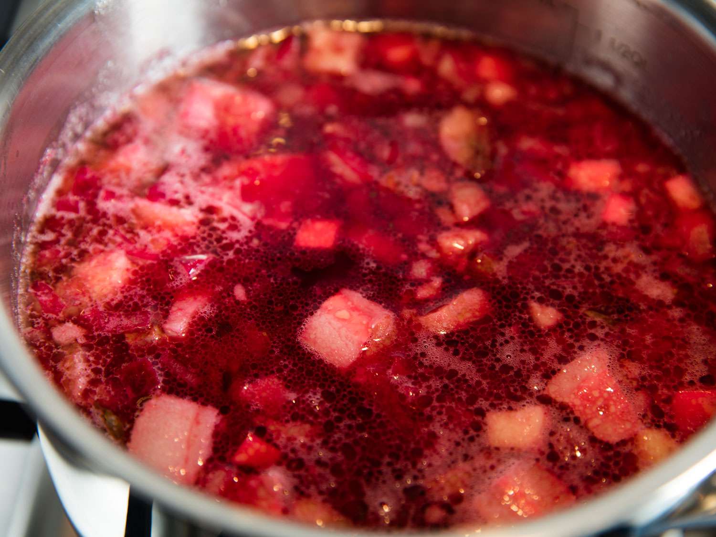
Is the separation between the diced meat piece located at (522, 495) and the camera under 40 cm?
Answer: Yep.
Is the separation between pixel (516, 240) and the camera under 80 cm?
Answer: Yep.
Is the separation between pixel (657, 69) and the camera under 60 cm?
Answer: Yep.
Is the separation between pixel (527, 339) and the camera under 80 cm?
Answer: Yep.
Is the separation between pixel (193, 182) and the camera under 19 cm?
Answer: Nope.
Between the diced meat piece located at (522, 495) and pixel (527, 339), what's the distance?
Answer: About 5 cm.
